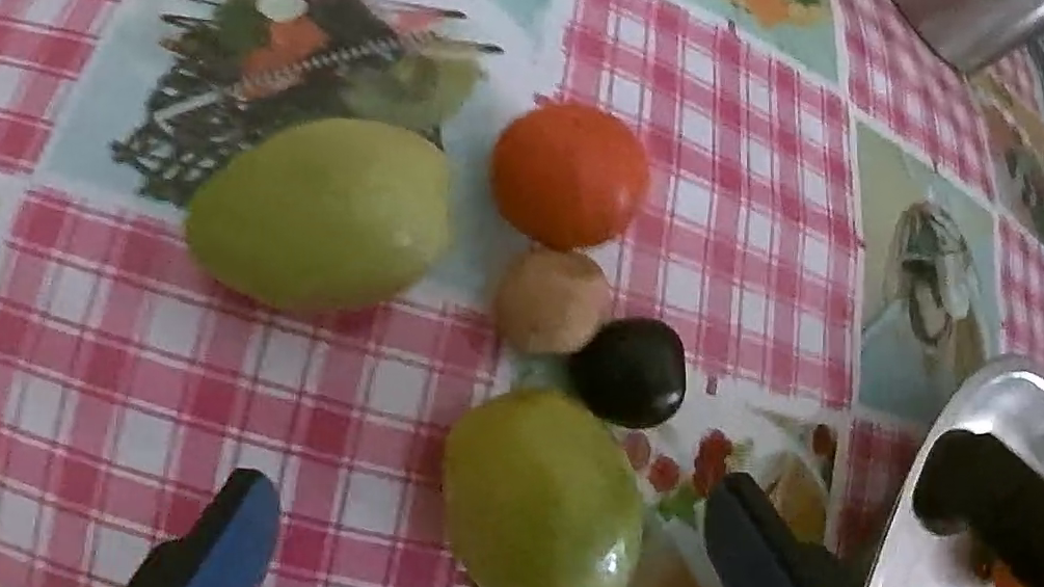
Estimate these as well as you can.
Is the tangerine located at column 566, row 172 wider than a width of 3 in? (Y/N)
N.
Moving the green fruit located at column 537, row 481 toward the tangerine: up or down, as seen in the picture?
Up.
